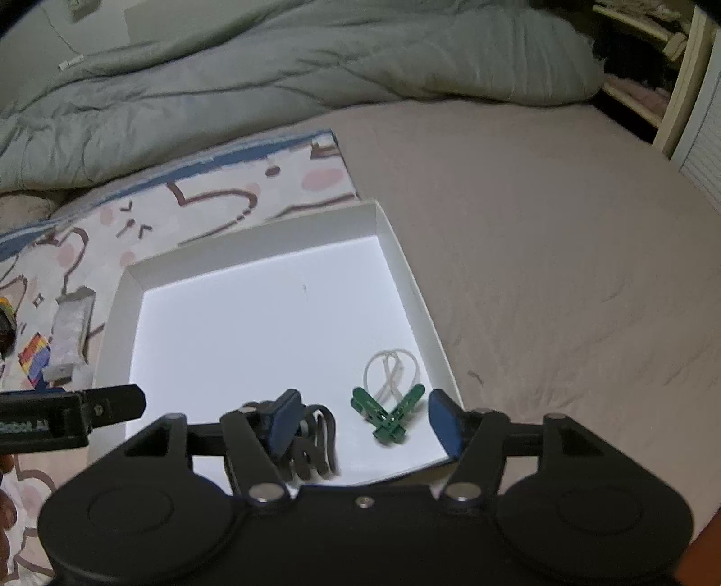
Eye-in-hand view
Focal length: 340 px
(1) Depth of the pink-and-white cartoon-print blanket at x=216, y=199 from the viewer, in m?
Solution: Approx. 0.457 metres.
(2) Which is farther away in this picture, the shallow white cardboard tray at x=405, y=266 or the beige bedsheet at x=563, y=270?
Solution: The beige bedsheet.
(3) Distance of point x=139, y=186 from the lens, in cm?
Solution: Approx. 48.3 centimetres.
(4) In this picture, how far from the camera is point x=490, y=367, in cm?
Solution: Approx. 31.2 centimetres.
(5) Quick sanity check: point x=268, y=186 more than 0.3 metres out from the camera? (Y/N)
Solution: Y.
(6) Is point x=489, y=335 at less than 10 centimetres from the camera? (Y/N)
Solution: N.
